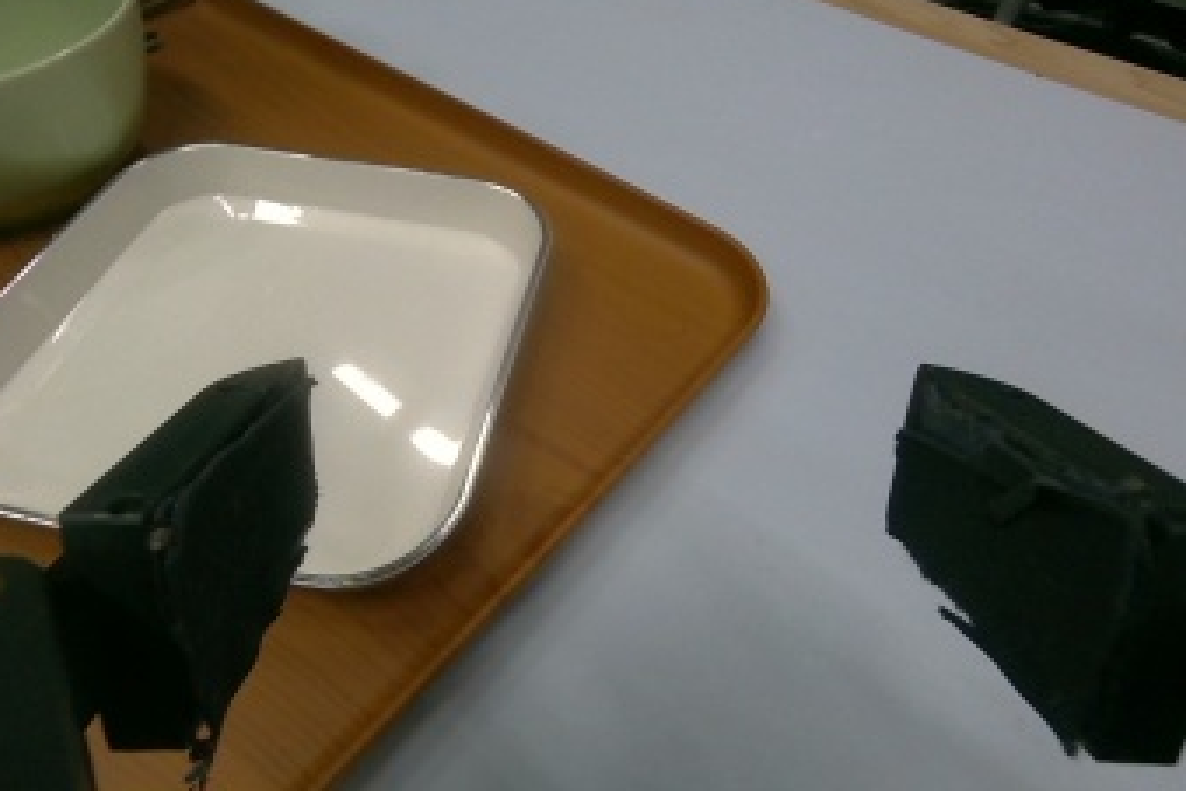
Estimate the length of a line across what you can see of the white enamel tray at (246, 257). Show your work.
Actual size ~ 15.5 cm
Edges: (5, 294), (496, 406)
Size in pixels = sqrt((496 - 5)**2 + (406 - 294)**2) = 504 px
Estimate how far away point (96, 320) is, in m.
0.239
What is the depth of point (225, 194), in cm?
28.0
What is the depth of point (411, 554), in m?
0.182
